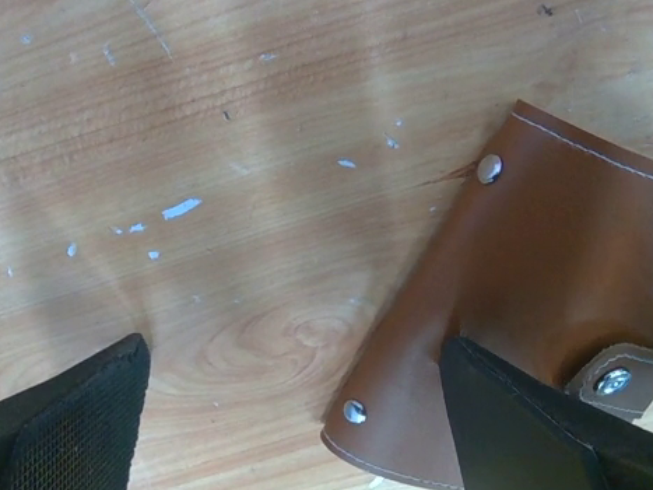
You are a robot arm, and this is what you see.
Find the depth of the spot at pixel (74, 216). Approximately 127 millimetres
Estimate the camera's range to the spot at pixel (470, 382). Approximately 122 millimetres
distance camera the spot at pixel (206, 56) Approximately 116 millimetres
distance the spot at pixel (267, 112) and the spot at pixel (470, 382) Approximately 68 millimetres
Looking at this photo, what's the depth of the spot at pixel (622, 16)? Approximately 129 millimetres
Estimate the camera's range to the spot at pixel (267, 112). Approximately 124 millimetres
